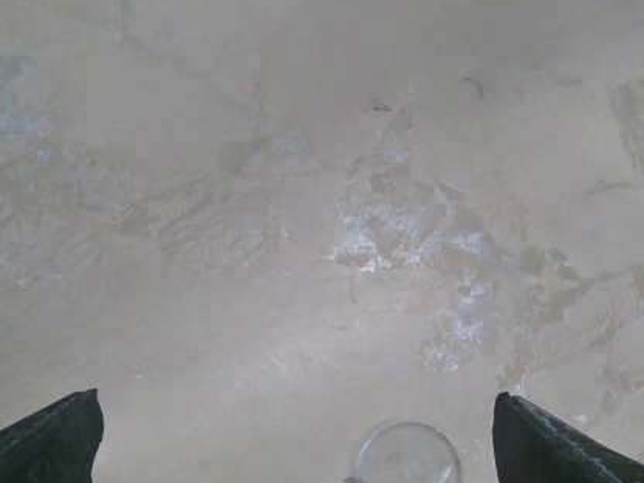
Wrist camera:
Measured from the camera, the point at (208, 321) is 387 mm away.
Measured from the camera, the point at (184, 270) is 393 mm away.
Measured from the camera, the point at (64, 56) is 416 mm away.
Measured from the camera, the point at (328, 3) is 457 mm away.
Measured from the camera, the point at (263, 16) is 447 mm away.
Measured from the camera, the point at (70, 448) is 126 mm away.
